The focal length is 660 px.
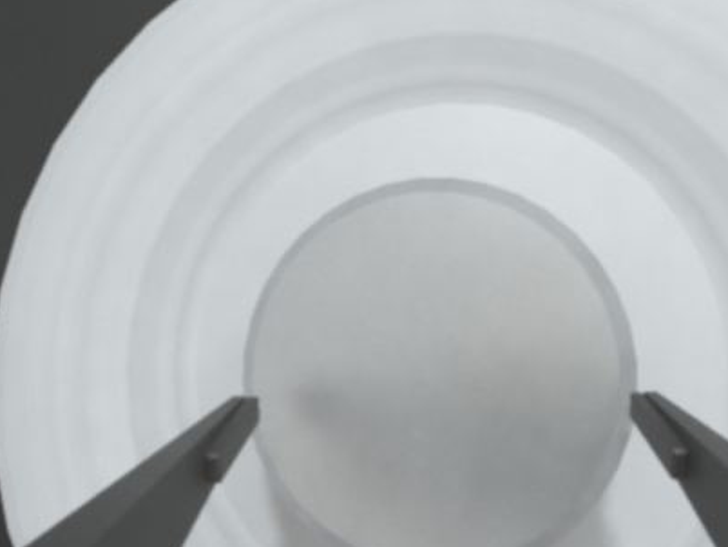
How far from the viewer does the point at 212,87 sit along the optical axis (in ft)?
0.605

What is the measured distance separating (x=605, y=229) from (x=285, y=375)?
0.286 ft

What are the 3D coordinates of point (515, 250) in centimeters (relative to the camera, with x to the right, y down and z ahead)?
(3.1, -0.5, 13.4)

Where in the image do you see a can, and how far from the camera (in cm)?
(440, 379), 13.6 cm

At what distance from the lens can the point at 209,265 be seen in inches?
7.42

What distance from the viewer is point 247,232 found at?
0.615ft

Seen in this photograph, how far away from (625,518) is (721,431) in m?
0.031

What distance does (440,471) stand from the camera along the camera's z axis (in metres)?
0.134

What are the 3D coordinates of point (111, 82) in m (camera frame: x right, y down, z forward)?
(-0.068, -0.052, 0.186)

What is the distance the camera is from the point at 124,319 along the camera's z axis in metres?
0.187

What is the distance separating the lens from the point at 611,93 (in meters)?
0.162

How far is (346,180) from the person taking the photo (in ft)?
0.596

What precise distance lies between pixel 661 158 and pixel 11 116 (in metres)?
0.190

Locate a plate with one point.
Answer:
[578,107]

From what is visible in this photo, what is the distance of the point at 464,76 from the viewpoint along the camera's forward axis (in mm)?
174
